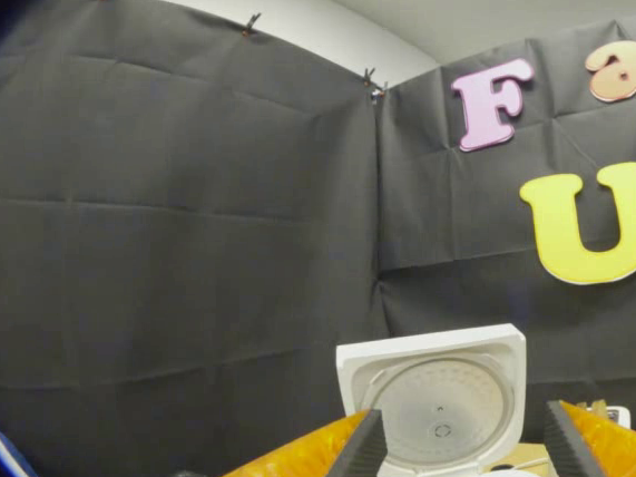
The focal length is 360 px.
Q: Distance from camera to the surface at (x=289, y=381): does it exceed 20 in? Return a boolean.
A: True
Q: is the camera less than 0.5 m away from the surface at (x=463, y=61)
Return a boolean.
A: False
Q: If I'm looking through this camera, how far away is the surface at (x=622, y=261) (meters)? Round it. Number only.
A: 0.59
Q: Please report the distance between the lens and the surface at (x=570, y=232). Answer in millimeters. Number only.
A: 711
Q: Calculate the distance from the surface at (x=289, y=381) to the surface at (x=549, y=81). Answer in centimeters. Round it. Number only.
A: 128
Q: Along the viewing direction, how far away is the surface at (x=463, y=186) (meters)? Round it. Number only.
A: 1.02
